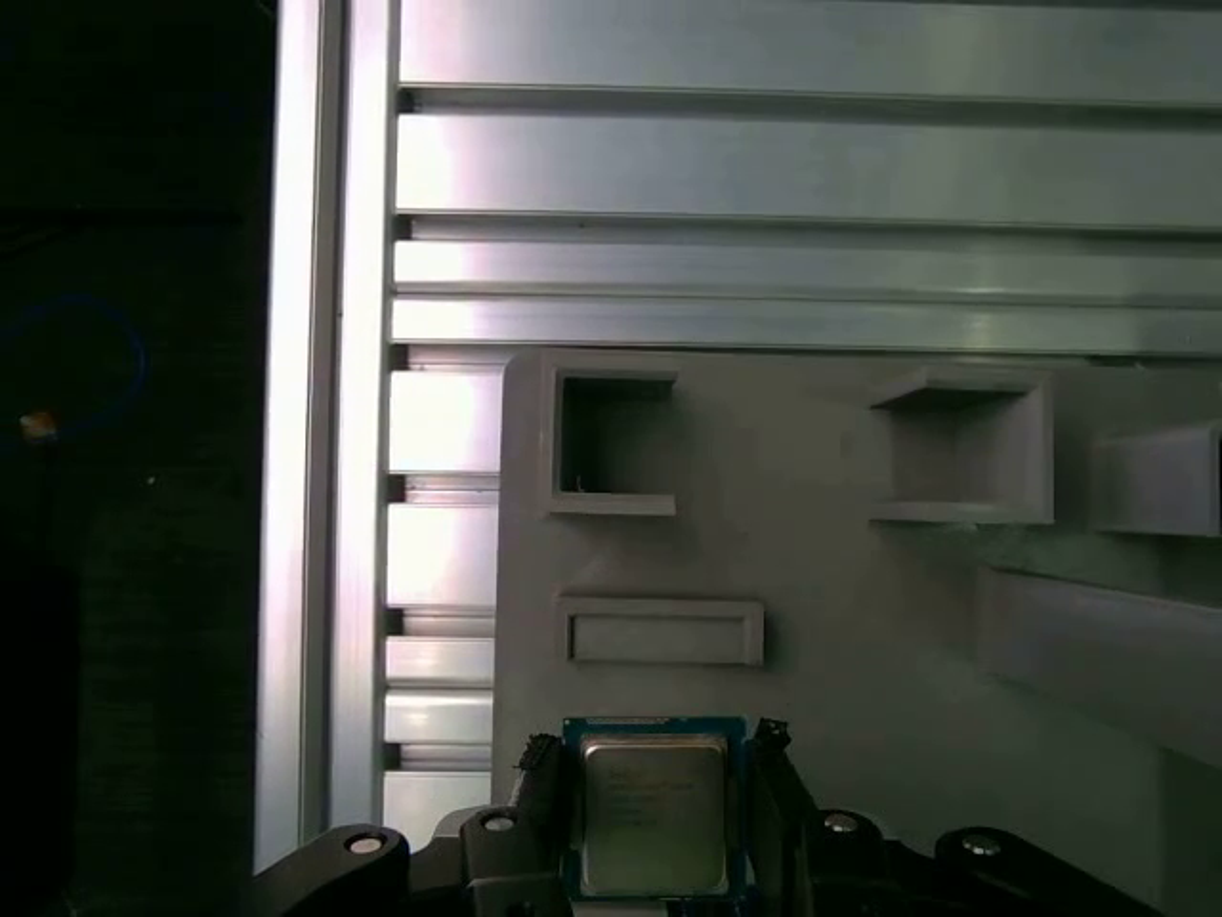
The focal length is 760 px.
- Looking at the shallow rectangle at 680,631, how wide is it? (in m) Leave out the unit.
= 0.018
